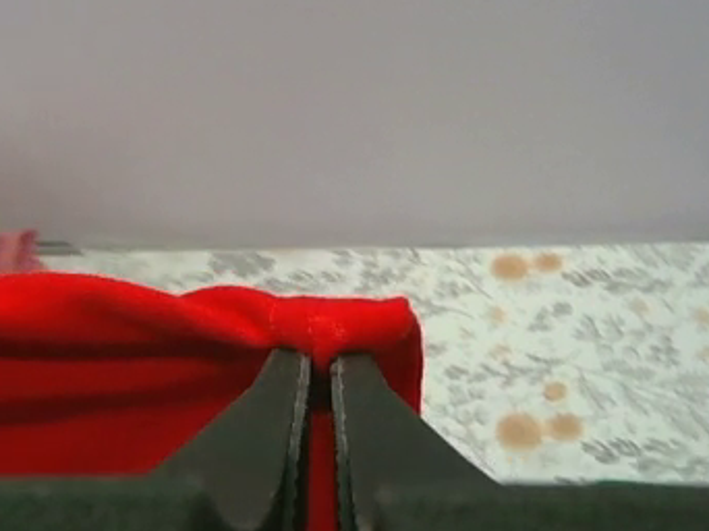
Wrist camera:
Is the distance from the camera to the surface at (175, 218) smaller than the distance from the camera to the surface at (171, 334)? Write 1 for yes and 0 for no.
0

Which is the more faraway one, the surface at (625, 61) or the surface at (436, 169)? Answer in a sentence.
The surface at (436, 169) is further away.

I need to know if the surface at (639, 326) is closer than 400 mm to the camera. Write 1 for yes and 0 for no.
0

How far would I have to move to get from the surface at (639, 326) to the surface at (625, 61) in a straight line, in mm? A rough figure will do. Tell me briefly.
Around 251 mm, point to point.

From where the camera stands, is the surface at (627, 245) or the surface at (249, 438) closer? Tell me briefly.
The surface at (249, 438), I think.

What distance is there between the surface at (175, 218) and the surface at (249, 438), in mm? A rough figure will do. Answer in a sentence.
The distance is about 898 mm.

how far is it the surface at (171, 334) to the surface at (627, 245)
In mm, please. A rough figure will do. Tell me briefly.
Looks like 788 mm.

